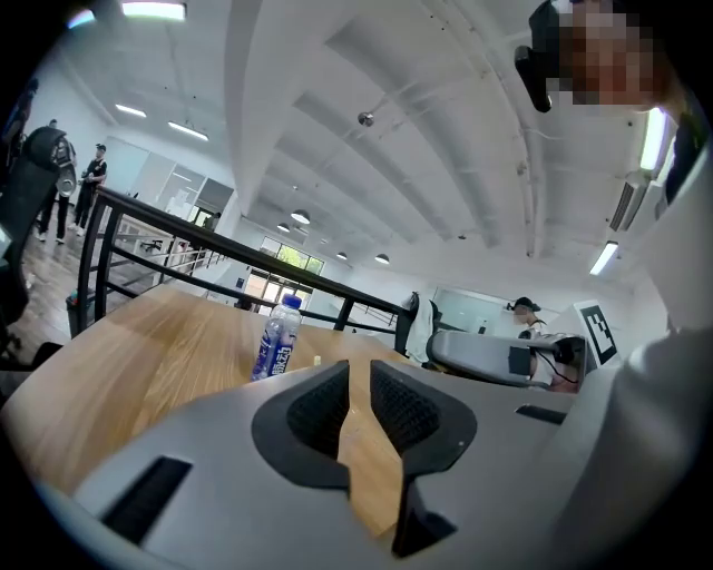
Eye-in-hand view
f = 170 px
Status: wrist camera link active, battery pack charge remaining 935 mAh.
1. Work out how far the bottle seen at (275, 337) is from the camera's viewpoint. Give it in meters. Number only.
0.30
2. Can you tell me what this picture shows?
A gripper with two dark jaws is over a wooden table with a clear, blue-capped bottle on it, in a large white-ceilinged room with black railings and several people around.
3. What depth does the camera see point (349, 419) at (meters)? Number only.
0.31
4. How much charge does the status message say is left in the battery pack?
The battery pack has 935 mAh remaining.
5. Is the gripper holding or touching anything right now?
No, its jaws are empty.
6. How far does point (435, 324) lie from the point of view of this shot (meters)? Number only.
1.27
